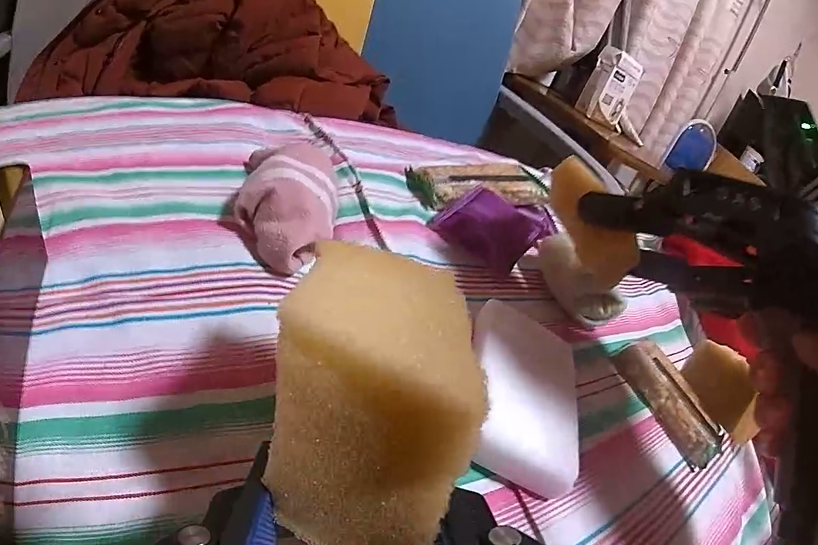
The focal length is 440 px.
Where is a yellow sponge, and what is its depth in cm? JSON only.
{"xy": [371, 410], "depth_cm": 7.3}
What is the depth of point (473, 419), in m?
0.067
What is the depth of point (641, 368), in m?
0.248
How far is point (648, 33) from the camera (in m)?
0.858
